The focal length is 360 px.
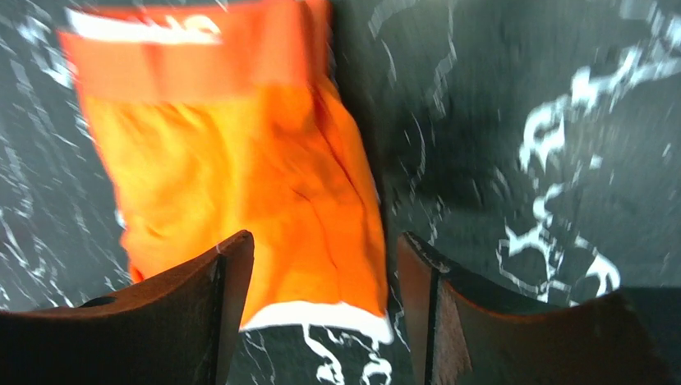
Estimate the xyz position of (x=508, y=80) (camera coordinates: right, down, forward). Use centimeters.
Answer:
(6.6, -4.5, 14.0)

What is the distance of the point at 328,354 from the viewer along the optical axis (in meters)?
0.259

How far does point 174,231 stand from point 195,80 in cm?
9.3

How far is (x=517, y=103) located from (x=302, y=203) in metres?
0.107

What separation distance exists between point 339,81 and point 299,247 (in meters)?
0.089

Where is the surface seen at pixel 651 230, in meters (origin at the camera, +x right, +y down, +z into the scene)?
(0.129, 0.016, 0.145)

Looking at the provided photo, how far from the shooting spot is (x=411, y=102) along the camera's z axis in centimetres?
15.8

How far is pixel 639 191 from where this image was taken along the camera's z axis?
140mm

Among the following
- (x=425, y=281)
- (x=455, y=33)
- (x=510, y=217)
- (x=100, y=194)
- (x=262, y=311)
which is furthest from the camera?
(x=100, y=194)

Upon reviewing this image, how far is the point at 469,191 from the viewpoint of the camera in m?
0.166

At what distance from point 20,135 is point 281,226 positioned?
0.248m

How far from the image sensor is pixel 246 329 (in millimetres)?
284

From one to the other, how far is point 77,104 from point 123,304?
229 mm

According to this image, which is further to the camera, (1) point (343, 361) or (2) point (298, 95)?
(1) point (343, 361)

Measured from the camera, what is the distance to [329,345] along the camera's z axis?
0.254 metres

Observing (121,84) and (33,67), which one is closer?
(121,84)

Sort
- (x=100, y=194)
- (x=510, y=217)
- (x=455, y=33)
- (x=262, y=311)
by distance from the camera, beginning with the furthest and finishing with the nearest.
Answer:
1. (x=100, y=194)
2. (x=262, y=311)
3. (x=510, y=217)
4. (x=455, y=33)

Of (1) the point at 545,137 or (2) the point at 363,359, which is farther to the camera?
(2) the point at 363,359

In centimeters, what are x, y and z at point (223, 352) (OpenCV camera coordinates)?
(-3.6, 4.9, 10.9)

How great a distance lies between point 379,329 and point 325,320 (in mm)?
36

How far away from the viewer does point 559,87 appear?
0.135 meters

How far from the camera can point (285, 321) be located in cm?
24.6

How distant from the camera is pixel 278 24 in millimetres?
150
